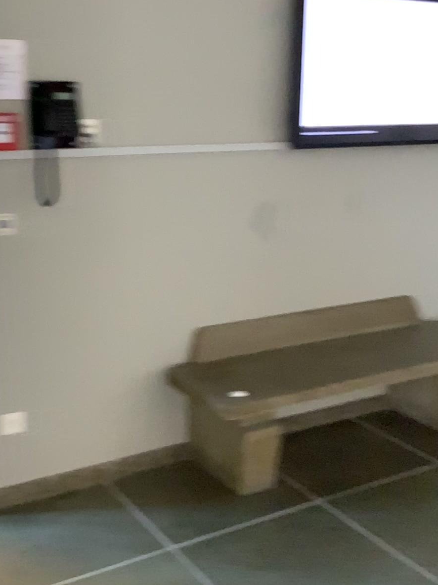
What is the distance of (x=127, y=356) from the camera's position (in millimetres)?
3434

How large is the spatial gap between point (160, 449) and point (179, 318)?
1.94 feet

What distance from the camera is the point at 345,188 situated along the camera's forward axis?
3.91m

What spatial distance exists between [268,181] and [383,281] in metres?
0.93

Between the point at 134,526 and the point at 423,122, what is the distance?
2.34 metres

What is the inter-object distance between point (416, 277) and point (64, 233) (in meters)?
2.03

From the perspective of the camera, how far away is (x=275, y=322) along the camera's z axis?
3817 mm

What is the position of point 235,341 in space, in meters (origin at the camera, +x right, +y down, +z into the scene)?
(0.07, 0.22, 3.66)

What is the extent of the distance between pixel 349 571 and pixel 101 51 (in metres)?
2.14

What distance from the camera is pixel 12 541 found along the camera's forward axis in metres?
2.93

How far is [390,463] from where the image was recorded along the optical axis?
3.60 m

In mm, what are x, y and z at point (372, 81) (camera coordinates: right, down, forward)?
(719, -992, 3738)

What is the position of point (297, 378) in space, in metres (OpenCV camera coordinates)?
(0.34, 0.37, 3.45)

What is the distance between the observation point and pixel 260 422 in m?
3.26

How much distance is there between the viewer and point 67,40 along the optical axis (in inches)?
118

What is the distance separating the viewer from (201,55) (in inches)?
131

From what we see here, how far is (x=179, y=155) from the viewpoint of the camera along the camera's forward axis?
336 centimetres
